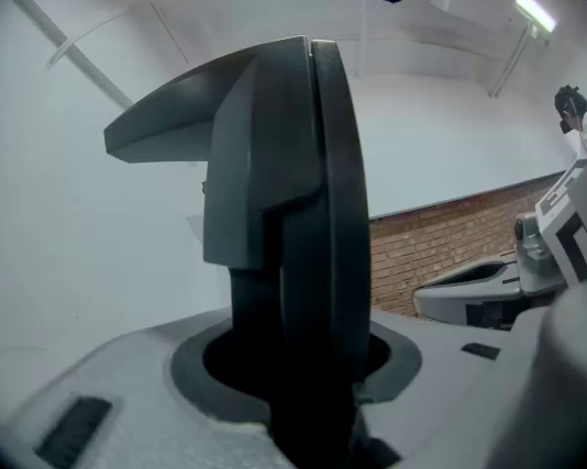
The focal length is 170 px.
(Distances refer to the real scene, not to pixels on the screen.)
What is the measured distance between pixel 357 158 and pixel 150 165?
119.3 centimetres

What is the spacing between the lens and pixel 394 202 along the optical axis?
1062 millimetres

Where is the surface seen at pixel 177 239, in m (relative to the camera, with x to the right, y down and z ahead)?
(-0.763, 0.048, 0.965)

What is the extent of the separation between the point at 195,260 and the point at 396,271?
57.30 inches

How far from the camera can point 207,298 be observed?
1.08 m

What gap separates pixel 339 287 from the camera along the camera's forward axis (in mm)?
50

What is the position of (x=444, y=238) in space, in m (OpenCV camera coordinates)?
(1.192, 0.059, 1.047)

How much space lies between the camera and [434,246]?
1.05 m

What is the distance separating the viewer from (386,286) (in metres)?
1.08

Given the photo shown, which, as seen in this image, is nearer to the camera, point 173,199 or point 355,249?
point 355,249

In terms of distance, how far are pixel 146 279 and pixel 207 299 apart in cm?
47.7

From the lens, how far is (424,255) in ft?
3.48

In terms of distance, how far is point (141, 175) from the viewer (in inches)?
27.37

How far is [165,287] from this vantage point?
78.7cm

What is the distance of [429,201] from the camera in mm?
1013

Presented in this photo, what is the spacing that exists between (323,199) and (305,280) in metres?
0.03

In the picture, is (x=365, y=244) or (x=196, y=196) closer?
(x=365, y=244)

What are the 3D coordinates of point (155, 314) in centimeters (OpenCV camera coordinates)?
(-70.2, 42.8, 66.9)

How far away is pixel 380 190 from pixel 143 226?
1522 millimetres

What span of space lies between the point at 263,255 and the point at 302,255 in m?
0.01

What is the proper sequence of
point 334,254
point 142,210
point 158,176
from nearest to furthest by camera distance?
1. point 334,254
2. point 142,210
3. point 158,176

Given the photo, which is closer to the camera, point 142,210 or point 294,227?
point 294,227

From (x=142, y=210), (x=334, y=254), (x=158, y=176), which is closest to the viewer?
(x=334, y=254)
